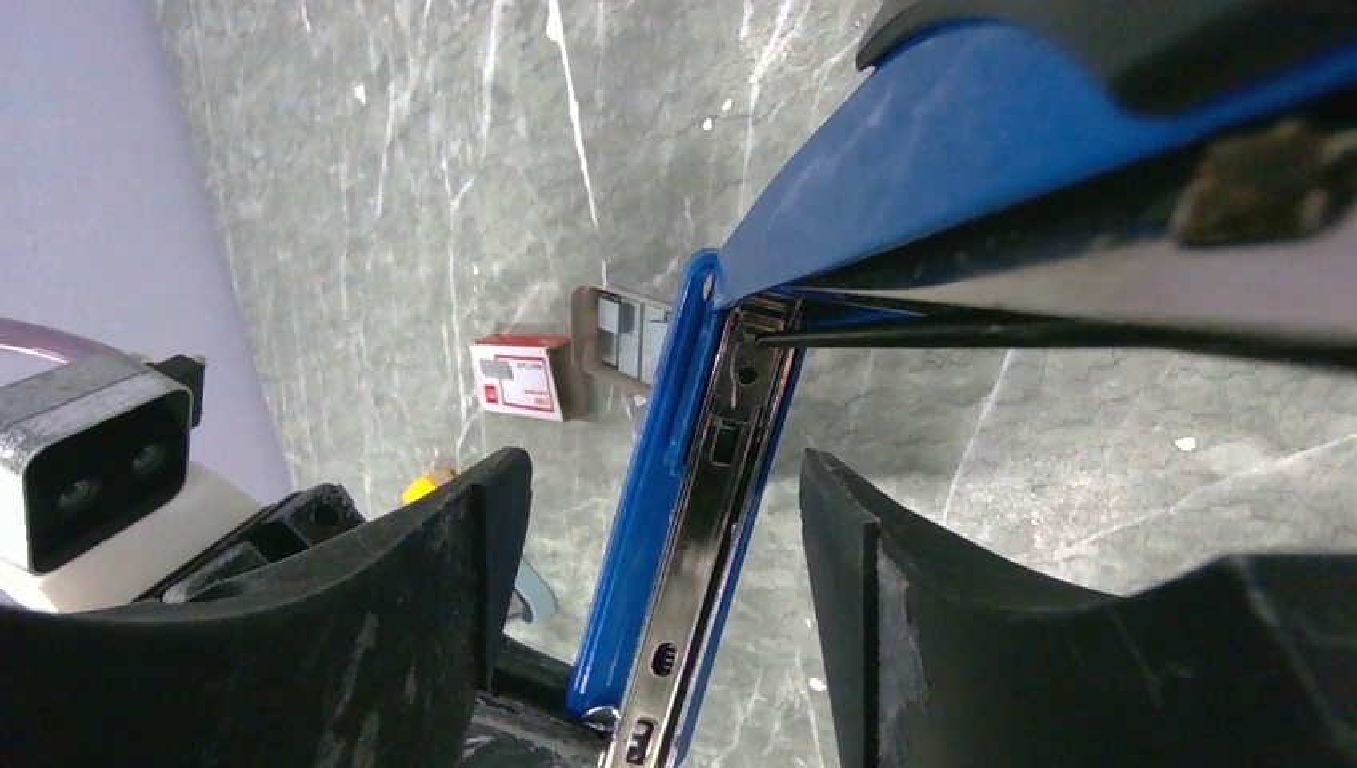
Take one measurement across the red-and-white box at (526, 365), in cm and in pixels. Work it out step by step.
Actual span ≈ 4.0 cm
Endpoints: (526, 335), (526, 415)
Span in pixels = 415 − 335 = 80 px
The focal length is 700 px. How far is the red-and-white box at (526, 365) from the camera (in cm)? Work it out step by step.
Distance from the camera = focal length × actual span / span in pixels = 700 × 4.0 / 80 = 35.0 cm
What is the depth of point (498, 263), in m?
0.36
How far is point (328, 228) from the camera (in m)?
0.48
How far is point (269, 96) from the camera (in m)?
0.48
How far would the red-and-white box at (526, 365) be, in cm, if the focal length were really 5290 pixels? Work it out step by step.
Distance from the camera = focal length × actual span / span in pixels = 5290 × 4.0 / 80 = 264.5 cm
